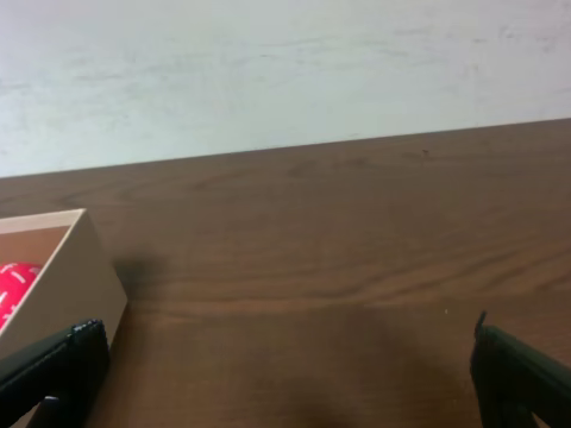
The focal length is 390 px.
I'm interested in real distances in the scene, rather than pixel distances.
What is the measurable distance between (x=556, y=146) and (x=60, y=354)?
609 mm

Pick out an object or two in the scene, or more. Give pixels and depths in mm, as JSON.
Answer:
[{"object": "pale wall", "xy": [288, 71], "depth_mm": 550}, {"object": "red ball", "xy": [4, 296], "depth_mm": 278}]

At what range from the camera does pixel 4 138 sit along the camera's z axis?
0.600 metres

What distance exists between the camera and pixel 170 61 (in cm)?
54.0

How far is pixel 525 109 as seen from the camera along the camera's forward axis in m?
0.583

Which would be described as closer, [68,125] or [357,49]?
[357,49]

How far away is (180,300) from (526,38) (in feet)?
1.850

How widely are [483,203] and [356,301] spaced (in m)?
0.204

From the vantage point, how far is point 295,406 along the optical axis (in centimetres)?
25.8

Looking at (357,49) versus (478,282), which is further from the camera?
(357,49)

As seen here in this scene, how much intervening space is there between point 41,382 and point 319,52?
0.539m

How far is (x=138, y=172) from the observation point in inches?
23.30

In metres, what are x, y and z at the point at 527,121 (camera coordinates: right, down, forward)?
(0.374, -0.142, 0.592)

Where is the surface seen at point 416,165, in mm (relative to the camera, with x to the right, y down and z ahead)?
(174, -64, 512)

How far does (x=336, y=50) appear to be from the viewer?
1.754ft

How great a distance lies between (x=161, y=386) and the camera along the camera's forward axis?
11.05 inches

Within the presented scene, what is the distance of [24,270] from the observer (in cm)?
29.7

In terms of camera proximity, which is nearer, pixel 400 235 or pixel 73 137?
pixel 400 235
